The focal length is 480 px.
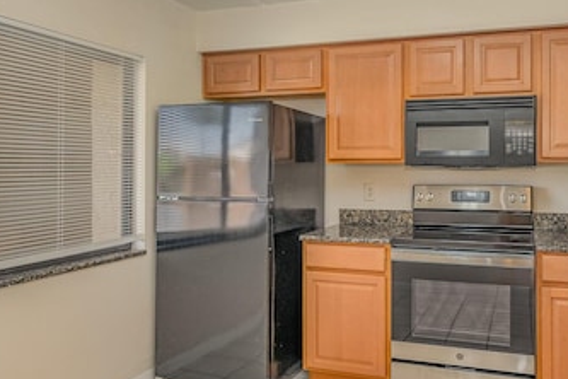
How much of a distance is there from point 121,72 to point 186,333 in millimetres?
1594

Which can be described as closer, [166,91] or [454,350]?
[454,350]

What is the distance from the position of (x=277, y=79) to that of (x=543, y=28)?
1719mm

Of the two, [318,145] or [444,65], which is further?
[318,145]

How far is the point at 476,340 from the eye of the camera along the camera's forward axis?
2.45 m

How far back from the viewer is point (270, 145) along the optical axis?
2789 millimetres

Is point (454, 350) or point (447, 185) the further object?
point (447, 185)

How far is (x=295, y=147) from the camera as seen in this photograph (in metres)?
3.03

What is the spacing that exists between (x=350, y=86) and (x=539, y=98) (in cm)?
115

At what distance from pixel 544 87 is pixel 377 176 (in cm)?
122

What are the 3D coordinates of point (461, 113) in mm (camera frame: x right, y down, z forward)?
(1054, -451, 2695)

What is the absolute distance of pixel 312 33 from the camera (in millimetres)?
3114

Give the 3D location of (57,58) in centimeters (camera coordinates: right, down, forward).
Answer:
(-111, -67, 266)

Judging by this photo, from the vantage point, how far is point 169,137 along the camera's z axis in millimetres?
3094

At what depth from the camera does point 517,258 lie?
2310mm

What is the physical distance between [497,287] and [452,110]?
41.2 inches

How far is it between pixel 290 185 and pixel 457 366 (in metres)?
1.39

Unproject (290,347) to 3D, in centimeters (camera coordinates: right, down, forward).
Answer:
(7, 96, 306)

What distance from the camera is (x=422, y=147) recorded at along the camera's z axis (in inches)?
112

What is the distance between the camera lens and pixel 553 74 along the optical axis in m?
2.48

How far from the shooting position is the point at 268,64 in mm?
3319
